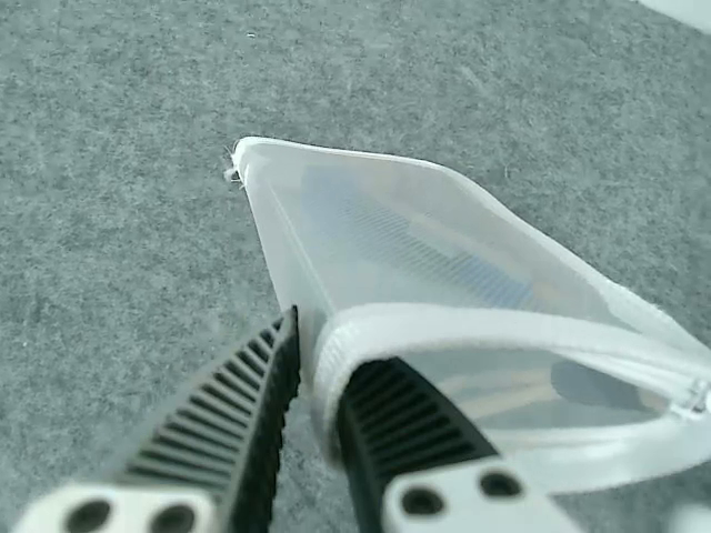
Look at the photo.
The distance from the camera to the spot at 8,127 is 258 mm.
The distance from the camera to the spot at 71,57 is 270 mm.
The distance from the camera to the spot at 433,62 is 300 mm.
